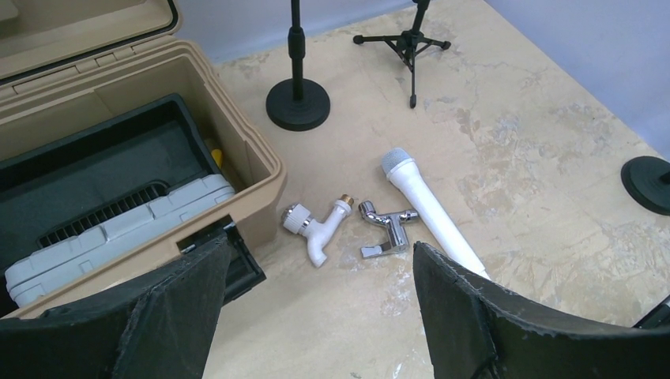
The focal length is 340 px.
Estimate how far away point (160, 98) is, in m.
0.41
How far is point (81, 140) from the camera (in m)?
0.39
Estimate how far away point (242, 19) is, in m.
0.61
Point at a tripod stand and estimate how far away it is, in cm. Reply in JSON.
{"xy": [403, 43], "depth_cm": 60.8}
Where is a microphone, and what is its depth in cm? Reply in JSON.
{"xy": [400, 170], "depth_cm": 49.5}
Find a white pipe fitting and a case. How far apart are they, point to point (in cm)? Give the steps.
White pipe fitting: at (299, 221), depth ≈ 45.6 cm
Case: at (94, 59), depth ≈ 36.5 cm
Difference in the image plane ≈ 28.1 cm
Depth difference = 45.6 − 36.5 = 9.1 cm
Straight-line distance = √(difference in the image plane² + depth difference²) = √(28.1² + 9.1²) = 29.5 cm
